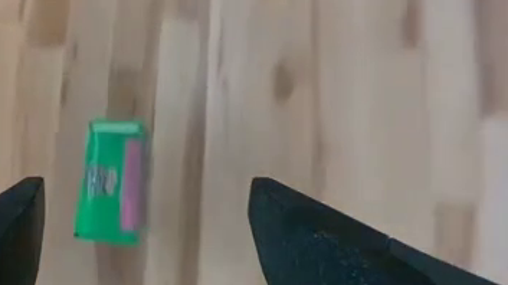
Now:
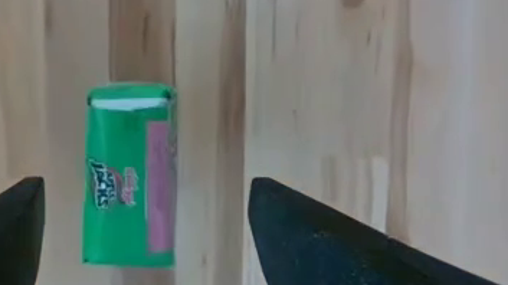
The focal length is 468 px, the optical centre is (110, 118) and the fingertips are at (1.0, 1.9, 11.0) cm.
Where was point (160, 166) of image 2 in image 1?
[133, 169]
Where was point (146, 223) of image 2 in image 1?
[120, 209]
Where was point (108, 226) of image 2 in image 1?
[94, 208]
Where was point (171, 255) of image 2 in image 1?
[138, 240]
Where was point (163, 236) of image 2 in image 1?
[131, 219]
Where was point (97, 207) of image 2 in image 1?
[87, 193]
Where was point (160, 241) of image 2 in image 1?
[129, 222]
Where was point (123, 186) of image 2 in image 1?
[107, 180]
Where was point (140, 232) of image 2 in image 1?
[115, 215]
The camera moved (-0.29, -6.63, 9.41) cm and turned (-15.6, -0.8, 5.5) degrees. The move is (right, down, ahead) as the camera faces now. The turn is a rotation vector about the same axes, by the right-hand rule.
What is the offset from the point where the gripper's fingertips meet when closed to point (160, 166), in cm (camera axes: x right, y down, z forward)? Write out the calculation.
Same point in image 1: (133, 169)
Lens distortion: small
With the camera's turn undone = (133, 169) rotated by (15.6, 0.8, -5.5) degrees = (138, 38)
Disparity in y = 38 - 166 = -128 px
Pixels from centre = 38 - 118 = -80 px
Depth = (focal length · move down - pixels from centre · move ahead) / disparity = (468 · (-6.63) - (-80) · 9.41) / (-128) = (-3102.84 - (-752.8)) / (-128) = -2350.04 / (-128) = 18.4 cm
Right of the camera = (x - centre x) · depth / focal length = (160 - 110) · 18.4 / 468 = 2.0 cm
Down from the camera = (y - centre y) · depth / focal length = (166 - 118) · 18.4 / 468 = 1.9 cm
From the fingertips = (right, down, depth) - fingertips = (2.0, 1.9, 18.4) - (1.0, 1.9, 11.0) = (1.0, 0.0, 7.4) cm
Between the fingers? no
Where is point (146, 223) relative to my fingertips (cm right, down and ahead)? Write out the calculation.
Same point in image 1: (120, 209)
Lens distortion: small
With the camera's turn undone = (120, 209) rotated by (15.6, 0.8, -5.5) degrees = (129, 79)
Disparity in y = 79 - 223 = -144 px
Pixels from centre = 79 - 118 = -39 px
Depth = (focal length · move down - pixels from centre · move ahead) / disparity = (468 · (-6.63) - (-39) · 9.41) / (-144) = (-3102.84 - (-366.99)) / (-144) = -2735.85 / (-144) = 19.0 cm
Right of the camera = (x - centre x) · depth / focal length = (146 - 110) · 19.0 / 468 = 1.5 cm
Down from the camera = (y - centre y) · depth / focal length = (223 - 118) · 19.0 / 468 = 4.3 cm
From the fingertips = (right, down, depth) - fingertips = (1.5, 4.3, 19.0) - (1.0, 1.9, 11.0) = (0.5, 2.4, 8.0) cm
Between the fingers? no
